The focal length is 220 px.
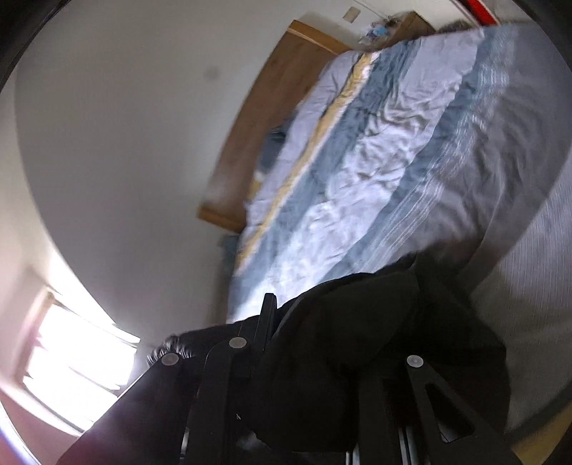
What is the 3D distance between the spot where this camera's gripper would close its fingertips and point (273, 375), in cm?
6.5

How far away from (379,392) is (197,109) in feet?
6.250

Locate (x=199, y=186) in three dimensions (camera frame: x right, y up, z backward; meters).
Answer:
(-0.808, 0.506, -1.799)

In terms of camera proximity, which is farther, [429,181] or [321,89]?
[321,89]

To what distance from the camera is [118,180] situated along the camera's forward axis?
1546 millimetres

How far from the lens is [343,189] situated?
595 mm

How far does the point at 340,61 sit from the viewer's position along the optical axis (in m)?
0.933

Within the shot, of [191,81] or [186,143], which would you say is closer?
[191,81]

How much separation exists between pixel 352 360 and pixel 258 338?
0.040 metres

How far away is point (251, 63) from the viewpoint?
120.4 centimetres

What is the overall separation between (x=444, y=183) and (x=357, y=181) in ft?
0.914

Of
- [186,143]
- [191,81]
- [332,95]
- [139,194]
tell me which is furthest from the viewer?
[139,194]

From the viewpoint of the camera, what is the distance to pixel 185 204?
6.236 ft

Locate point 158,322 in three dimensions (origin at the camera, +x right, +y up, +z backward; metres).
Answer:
(-1.052, -0.633, -1.446)

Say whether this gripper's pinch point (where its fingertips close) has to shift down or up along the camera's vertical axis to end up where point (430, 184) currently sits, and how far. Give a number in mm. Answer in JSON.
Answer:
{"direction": "up", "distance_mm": 135}

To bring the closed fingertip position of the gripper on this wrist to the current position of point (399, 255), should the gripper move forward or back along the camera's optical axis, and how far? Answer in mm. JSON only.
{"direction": "forward", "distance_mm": 201}

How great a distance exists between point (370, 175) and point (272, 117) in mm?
1275

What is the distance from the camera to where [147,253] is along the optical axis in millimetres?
1820

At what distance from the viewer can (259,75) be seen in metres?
1.252

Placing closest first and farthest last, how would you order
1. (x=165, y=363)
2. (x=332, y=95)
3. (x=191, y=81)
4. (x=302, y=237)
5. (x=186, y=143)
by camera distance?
1. (x=165, y=363)
2. (x=302, y=237)
3. (x=332, y=95)
4. (x=191, y=81)
5. (x=186, y=143)

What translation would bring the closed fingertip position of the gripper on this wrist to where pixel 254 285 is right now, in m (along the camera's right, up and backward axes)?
(-0.176, -0.175, -0.940)

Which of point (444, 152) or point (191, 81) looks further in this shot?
point (191, 81)

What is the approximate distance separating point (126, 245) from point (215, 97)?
5.164 feet

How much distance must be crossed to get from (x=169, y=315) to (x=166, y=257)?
0.630 m

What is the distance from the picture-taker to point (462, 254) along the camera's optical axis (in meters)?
0.218

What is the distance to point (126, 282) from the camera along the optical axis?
1483 mm

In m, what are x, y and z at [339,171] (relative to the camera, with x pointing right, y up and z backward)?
(0.158, 0.228, -0.660)
